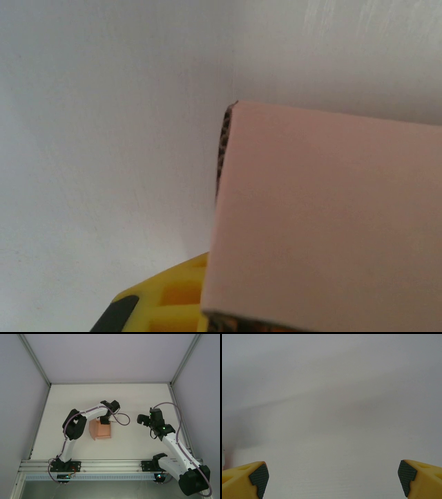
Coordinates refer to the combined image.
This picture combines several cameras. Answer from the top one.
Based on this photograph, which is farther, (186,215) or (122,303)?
(186,215)

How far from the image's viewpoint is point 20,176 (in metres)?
0.127

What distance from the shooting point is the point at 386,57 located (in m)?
0.061

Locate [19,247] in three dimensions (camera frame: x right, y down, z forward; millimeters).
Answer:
(-130, 53, 175)

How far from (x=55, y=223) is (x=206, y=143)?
0.358 feet

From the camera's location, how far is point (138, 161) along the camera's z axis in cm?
10.1

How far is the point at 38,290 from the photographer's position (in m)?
0.216

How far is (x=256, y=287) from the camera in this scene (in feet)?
0.172

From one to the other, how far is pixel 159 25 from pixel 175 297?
2.82 inches

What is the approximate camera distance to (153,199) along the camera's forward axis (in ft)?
0.367

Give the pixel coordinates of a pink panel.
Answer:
(324, 221)

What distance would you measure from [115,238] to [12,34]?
0.314 ft

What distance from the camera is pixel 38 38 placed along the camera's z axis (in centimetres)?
8.1

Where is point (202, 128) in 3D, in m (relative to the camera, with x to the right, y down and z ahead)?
(-0.005, -0.012, 0.085)

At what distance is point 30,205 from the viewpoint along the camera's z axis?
0.140 m

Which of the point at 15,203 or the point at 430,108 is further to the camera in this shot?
the point at 15,203

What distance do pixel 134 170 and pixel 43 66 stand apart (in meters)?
0.045
